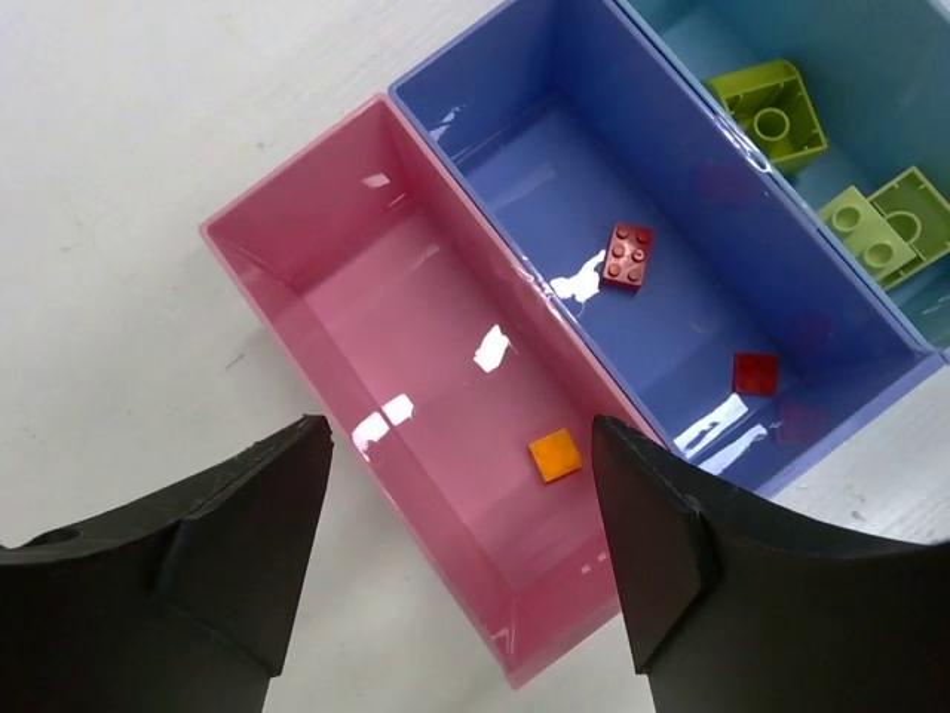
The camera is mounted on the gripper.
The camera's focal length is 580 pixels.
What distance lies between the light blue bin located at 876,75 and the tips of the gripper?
~19.4 cm.
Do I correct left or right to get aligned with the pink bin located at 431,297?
Left.
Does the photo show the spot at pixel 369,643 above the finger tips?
No.
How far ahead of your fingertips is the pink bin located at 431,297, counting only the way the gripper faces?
~9.3 cm.
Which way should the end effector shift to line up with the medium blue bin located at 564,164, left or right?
Right.
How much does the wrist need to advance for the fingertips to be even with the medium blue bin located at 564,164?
~13.8 cm.
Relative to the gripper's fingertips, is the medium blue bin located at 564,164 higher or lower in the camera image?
Higher.
